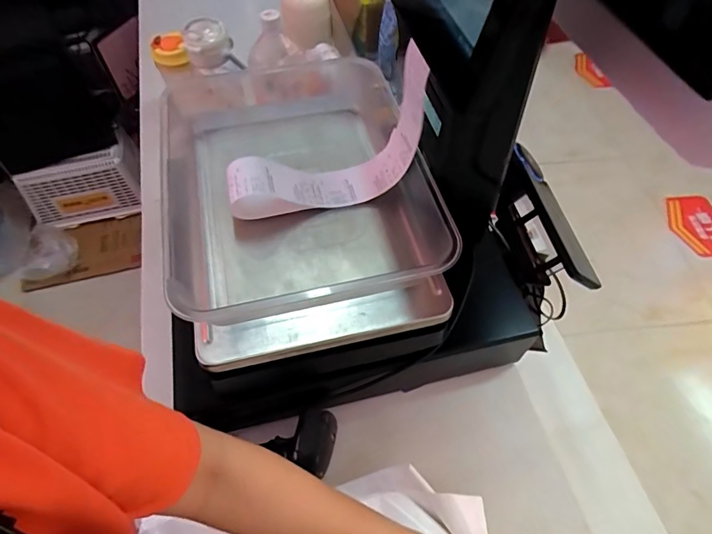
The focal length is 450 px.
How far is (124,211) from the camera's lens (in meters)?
1.638

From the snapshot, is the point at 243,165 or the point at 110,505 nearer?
the point at 110,505

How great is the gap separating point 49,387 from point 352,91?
0.503 metres

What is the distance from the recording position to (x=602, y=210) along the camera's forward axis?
1538 mm

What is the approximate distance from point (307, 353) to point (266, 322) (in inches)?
1.96

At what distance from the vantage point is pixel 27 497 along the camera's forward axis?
0.674 ft

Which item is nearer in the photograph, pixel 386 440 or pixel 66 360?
pixel 66 360

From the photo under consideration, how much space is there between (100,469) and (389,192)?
37.4 centimetres

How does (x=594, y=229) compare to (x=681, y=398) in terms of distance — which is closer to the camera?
(x=681, y=398)

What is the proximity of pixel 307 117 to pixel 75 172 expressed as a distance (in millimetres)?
1279

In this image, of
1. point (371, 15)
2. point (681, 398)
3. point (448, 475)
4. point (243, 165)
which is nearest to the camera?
point (243, 165)

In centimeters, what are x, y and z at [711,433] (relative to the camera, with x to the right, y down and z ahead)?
(97.2, 45.5, 120.4)

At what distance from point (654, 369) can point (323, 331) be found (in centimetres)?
127.9

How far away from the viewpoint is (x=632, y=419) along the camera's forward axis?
1.220 meters

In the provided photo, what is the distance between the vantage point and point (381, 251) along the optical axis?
0.491 meters

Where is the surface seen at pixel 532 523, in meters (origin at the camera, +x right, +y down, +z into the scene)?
(0.203, 0.294, 0.506)

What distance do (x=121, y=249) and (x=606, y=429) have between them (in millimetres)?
1566

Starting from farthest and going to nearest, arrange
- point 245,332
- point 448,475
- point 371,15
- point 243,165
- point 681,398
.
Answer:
point 681,398 > point 371,15 > point 448,475 > point 243,165 > point 245,332

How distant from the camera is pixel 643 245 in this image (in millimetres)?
1509

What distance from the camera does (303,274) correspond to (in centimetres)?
46.7

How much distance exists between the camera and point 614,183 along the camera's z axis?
5.276ft

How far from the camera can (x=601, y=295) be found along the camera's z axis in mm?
1396

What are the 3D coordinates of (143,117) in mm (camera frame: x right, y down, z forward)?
(-404, -284, 861)
